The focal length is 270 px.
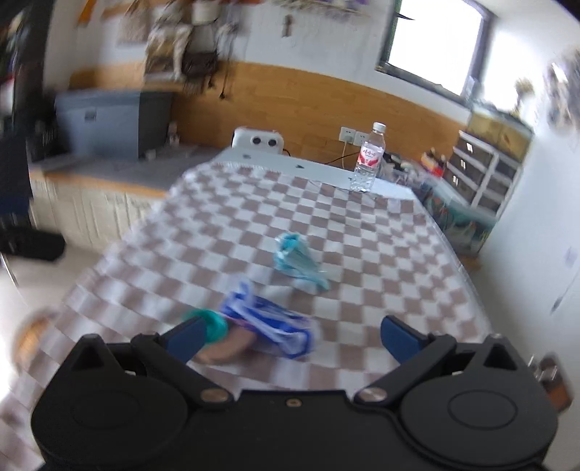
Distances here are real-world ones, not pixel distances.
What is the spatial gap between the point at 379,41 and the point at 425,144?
2.140 ft

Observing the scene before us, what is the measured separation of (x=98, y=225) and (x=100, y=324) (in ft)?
4.131

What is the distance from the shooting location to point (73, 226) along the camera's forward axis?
47.20 inches

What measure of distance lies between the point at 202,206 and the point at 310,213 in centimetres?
23.4

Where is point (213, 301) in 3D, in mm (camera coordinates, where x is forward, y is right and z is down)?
(347, -111, 68)

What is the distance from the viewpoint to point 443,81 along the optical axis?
1.202 m

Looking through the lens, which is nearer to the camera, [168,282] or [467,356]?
[467,356]

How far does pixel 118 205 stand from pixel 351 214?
1.104 meters

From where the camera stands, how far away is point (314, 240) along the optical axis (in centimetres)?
51.6

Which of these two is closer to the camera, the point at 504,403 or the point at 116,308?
the point at 504,403

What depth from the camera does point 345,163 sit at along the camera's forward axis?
145.8 cm

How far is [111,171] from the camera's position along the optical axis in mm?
1046

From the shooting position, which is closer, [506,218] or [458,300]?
[458,300]

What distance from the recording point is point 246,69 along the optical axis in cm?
120.0

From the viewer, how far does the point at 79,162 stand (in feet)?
3.519

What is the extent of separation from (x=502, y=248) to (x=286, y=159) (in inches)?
39.88

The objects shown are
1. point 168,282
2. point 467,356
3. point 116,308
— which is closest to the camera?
point 467,356

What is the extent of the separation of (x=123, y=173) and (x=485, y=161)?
1619mm

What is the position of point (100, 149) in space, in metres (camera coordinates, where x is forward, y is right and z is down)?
(1.110, -1.071, -0.561)

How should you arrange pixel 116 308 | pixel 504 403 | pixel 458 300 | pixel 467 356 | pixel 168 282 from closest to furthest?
1. pixel 504 403
2. pixel 467 356
3. pixel 116 308
4. pixel 168 282
5. pixel 458 300

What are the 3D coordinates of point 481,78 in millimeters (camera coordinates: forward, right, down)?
(1101, 1142, -1068)

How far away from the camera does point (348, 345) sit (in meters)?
0.336

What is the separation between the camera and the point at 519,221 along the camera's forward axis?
34.16 inches
